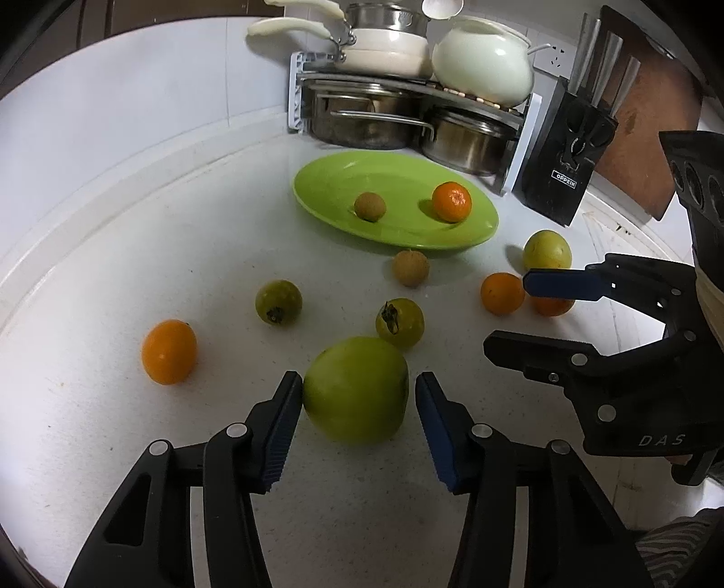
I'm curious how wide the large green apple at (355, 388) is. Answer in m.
around 0.043m
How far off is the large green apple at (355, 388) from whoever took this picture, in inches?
around 3.9in
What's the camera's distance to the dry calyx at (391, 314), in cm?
around 15.2cm
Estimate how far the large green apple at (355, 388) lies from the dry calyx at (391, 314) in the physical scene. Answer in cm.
around 6.1cm
